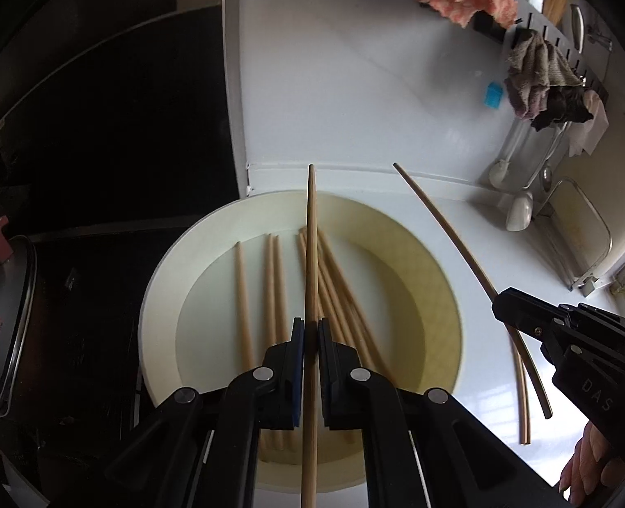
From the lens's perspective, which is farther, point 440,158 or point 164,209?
point 440,158

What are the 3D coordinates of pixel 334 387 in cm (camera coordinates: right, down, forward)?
(0.7, 4.3, 7.2)

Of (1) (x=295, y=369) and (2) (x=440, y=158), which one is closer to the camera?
(1) (x=295, y=369)

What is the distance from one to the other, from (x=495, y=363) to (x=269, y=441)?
0.287 m

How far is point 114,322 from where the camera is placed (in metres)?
0.234

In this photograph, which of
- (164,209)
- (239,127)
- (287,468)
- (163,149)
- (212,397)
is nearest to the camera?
(212,397)

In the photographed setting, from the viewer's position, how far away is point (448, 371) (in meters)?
0.178

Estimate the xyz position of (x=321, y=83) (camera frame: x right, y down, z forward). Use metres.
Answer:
(0.012, -0.230, 0.283)

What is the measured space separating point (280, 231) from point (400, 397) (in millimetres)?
259

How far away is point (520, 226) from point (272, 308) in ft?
1.658

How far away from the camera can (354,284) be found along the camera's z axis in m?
0.274

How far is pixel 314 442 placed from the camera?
0.090 metres

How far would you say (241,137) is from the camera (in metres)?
0.317

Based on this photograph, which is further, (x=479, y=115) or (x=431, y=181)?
(x=431, y=181)

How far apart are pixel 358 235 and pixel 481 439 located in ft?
0.882

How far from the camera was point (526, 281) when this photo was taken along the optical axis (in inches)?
13.01

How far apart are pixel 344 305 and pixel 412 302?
0.081 meters

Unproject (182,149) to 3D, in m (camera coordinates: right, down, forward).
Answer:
(-0.155, -0.127, 0.256)

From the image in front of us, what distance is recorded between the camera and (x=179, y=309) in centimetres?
23.4

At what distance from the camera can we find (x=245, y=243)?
295mm

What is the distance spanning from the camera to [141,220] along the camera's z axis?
0.328 m

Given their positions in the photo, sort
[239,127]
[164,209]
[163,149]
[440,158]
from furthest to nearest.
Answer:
1. [440,158]
2. [164,209]
3. [239,127]
4. [163,149]

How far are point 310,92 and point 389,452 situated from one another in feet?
1.201
